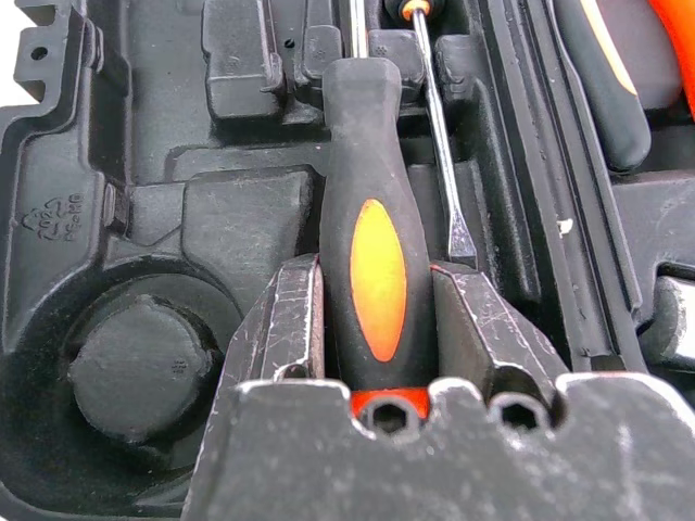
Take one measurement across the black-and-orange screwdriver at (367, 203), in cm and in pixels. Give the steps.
Actual span ≈ 2.0 cm
Opposite edges: (322, 211), (413, 196)
Apparent span = √((413 - 322)² + (211 - 196)²) = 92 px
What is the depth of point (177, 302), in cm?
11.2
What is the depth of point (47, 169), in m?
0.11
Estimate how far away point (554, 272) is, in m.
0.10
